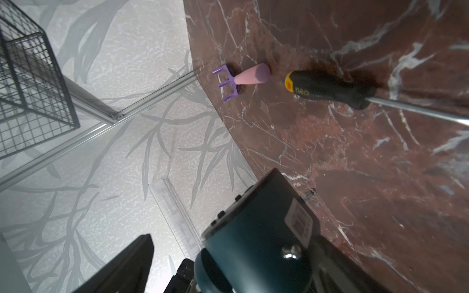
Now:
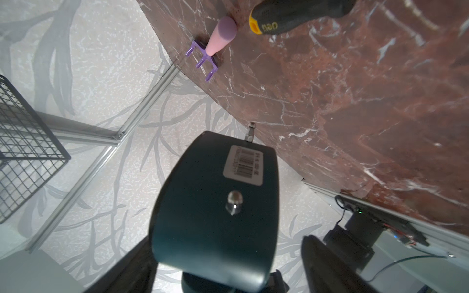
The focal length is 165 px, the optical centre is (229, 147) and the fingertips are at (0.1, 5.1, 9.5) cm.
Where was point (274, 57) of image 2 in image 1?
[293, 109]
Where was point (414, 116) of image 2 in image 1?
[389, 197]
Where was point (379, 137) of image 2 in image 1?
[358, 204]
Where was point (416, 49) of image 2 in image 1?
[402, 151]
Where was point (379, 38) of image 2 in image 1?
[379, 133]
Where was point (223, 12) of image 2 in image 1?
[262, 58]
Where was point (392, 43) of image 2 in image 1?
[386, 140]
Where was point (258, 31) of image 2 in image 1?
[291, 89]
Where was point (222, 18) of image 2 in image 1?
[261, 64]
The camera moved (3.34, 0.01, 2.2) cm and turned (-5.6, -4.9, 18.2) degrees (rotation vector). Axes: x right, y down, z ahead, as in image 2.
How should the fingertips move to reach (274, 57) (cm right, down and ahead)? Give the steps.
Match in image 1: (293, 109)
Lens distortion: small
Without the rotation = (293, 109) rotated by (5.6, 4.9, -18.2) degrees = (293, 68)
Parallax in x = 293 − 274 = 19 px
Pixels from centre = 293 − 229 = 64 px
Depth = (focal length × move right − pixels from centre × move ahead) / parallax = (165 × 3.34 − 64 × 2.2) / 19 = (551.1 − 140.8) / 19 = 410.3 / 19 = 21.6 cm
Right of the camera ≈ 6.0 cm
Down from the camera ≈ -11.0 cm
From the fingertips = (right, down, depth) − fingertips = (6.0, -11.0, 21.6) − (0.1, 5.1, 9.5) = (5.9, -16.1, 12.1) cm
Between the fingers? no
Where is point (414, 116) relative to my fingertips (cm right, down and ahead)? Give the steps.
Match in image 1: (389, 197)
Lens distortion: small
Without the rotation = (389, 197) rotated by (5.6, 4.9, -18.2) degrees = (423, 125)
Parallax in x = 423 − 414 = 9 px, too small to triangulate
Estimated depth ≈ 14.4 cm
Right of the camera ≈ 16.3 cm
Down from the camera ≈ -2.5 cm
From the fingertips = (right, down, depth) − fingertips = (16.3, -2.5, 14.4) − (0.1, 5.1, 9.5) = (16.2, -7.6, 4.9) cm
Between the fingers? no
